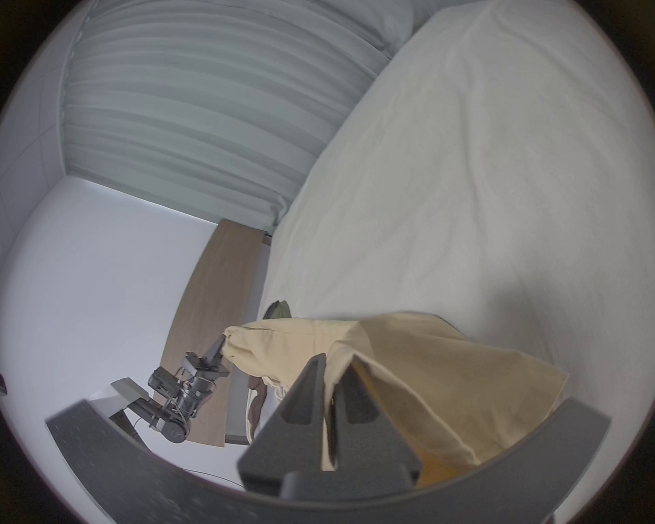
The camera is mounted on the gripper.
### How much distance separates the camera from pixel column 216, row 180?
Roughly 108 cm.

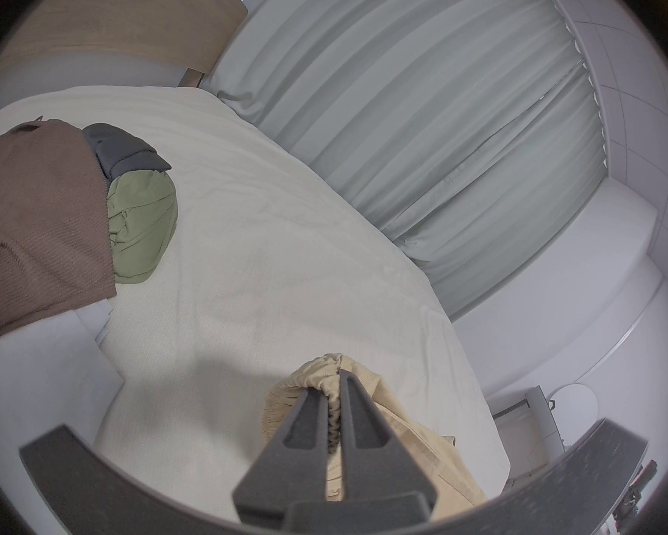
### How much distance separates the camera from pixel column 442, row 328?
Roughly 85 cm.

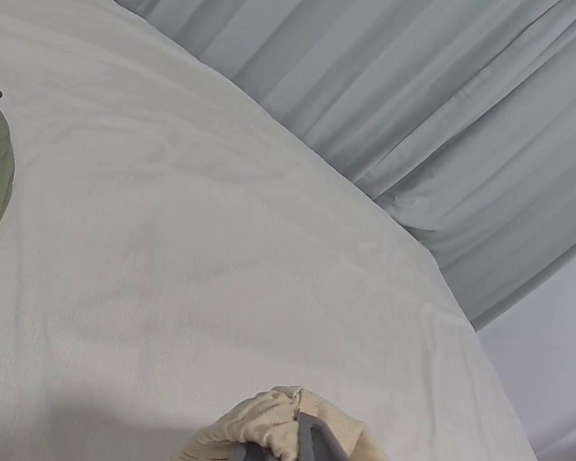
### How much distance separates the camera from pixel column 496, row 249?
Roughly 156 cm.

